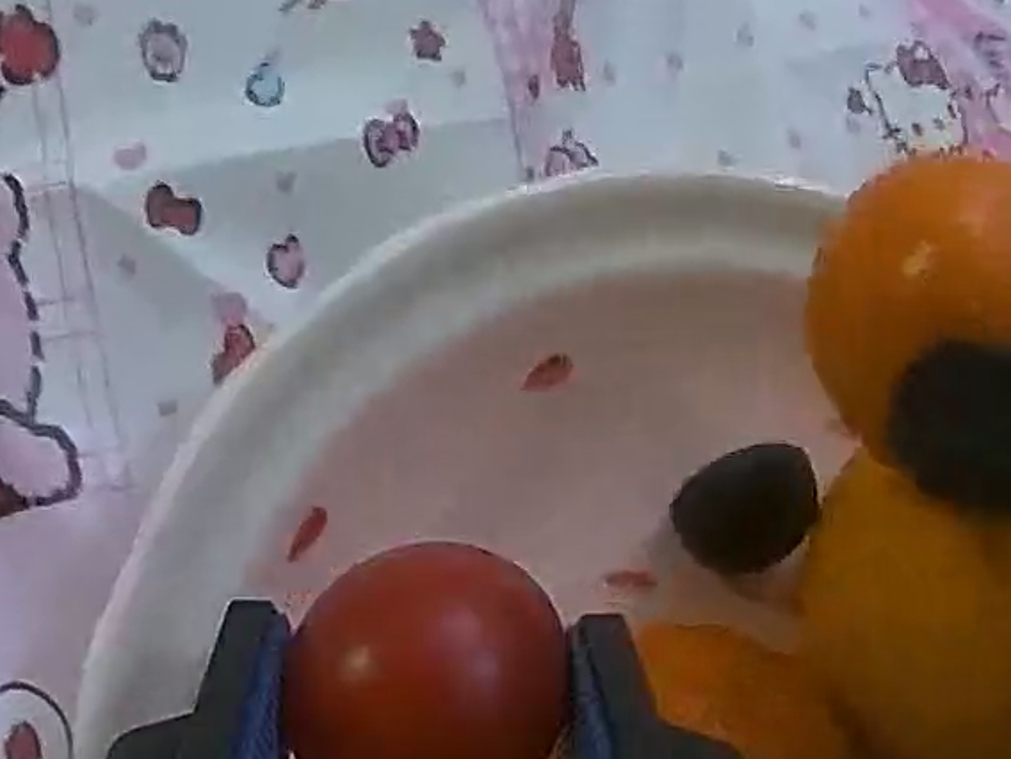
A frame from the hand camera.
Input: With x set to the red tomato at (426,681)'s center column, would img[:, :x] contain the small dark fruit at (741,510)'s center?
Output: no
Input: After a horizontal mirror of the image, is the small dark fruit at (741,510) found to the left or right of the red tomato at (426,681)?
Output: left
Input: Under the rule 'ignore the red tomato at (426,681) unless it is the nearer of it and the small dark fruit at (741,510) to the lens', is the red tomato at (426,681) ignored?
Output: no
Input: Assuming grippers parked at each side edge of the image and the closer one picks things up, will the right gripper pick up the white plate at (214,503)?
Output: no
